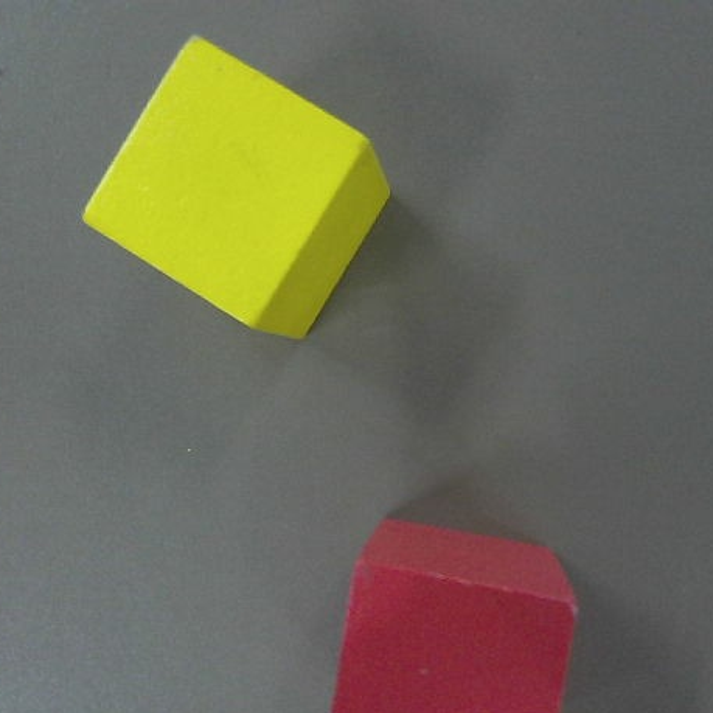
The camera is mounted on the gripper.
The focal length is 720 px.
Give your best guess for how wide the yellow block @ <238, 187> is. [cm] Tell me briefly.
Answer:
Somewhere near 6.5 centimeters.
